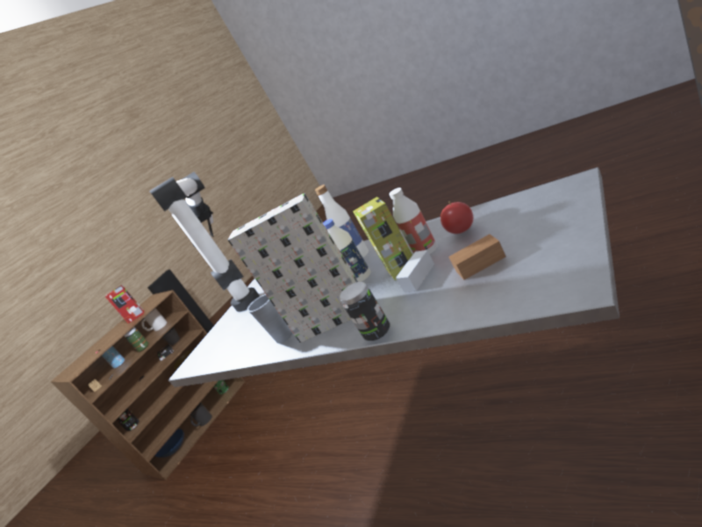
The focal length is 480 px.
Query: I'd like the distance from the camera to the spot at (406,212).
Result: The camera is 113.4 centimeters from the spot at (406,212).
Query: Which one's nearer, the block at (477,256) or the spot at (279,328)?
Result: Going with the block at (477,256).
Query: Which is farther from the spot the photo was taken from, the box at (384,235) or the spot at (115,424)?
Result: That's the spot at (115,424).
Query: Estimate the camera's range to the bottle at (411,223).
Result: I'd estimate 114.4 centimeters.
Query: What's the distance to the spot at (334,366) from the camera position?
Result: Around 251.2 centimeters.
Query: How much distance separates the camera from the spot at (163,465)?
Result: It's roughly 253.6 centimeters from the lens.
